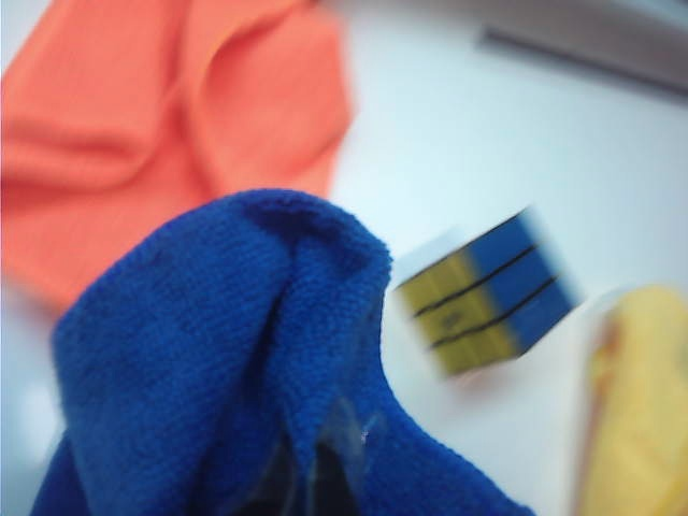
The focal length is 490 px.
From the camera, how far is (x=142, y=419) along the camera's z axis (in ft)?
0.319

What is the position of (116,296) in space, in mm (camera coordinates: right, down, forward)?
(-51, 8, 106)

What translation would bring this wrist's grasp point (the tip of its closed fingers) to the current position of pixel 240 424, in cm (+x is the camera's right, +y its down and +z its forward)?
(-1.5, -0.3, 1.0)

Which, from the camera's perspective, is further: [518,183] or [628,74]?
[628,74]

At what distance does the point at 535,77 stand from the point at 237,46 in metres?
0.278

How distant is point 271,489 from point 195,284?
1.82 inches

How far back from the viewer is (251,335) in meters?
0.105

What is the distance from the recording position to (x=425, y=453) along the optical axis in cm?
10.4

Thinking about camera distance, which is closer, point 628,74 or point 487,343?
point 487,343

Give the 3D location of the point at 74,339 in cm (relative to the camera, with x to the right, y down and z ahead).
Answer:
(-6.0, 1.7, 10.5)

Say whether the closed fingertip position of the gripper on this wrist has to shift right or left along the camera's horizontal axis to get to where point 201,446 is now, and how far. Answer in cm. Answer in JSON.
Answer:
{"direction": "left", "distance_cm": 2.1}

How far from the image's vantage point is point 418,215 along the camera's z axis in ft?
0.987

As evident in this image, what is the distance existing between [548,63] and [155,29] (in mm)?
338

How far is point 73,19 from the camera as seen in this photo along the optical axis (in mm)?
211

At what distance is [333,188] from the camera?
0.903 feet

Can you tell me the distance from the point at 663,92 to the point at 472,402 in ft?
1.485

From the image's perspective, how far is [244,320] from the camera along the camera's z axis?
0.105 metres

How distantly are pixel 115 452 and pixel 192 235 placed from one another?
1.82 inches

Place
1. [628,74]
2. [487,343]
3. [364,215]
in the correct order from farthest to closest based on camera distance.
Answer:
[628,74] > [364,215] > [487,343]

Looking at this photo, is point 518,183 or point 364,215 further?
point 518,183

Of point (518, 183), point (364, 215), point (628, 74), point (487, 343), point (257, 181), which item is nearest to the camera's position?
point (257, 181)

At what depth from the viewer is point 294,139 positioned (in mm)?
239

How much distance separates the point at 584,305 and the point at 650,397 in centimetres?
7.7

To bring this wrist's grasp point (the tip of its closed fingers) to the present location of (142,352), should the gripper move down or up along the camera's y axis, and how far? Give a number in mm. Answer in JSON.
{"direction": "up", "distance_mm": 19}

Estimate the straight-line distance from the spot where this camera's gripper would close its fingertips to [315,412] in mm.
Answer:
8

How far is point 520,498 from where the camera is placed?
0.889ft

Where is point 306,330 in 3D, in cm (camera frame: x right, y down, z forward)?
(-1.0, 1.6, 10.8)
